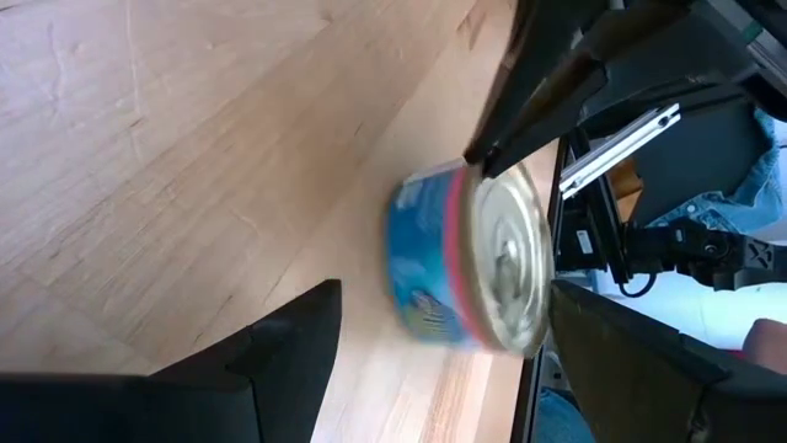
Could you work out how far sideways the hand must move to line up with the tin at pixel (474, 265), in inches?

Right by 0.6 in

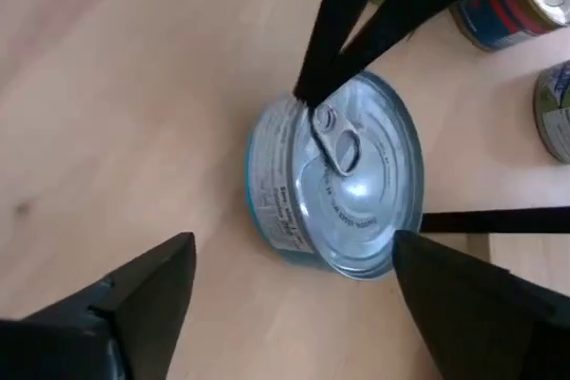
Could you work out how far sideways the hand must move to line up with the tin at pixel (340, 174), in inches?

Right by 0.8 in

